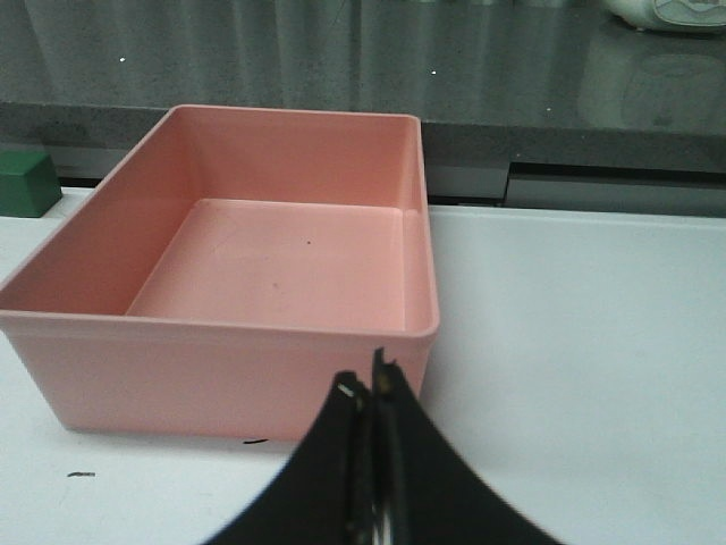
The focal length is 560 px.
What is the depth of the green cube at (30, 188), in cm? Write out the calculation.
True size ≈ 6.6 cm
Edge pixels: (30, 151), (30, 217)
Size in pixels = 217 - 151 = 66 px
Distance from the camera = focal length * true size / size in pixels = 560 * 6.6 / 66 = 56.0 cm
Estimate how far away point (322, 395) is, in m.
0.313
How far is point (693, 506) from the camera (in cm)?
31.8
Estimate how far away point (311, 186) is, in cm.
57.7
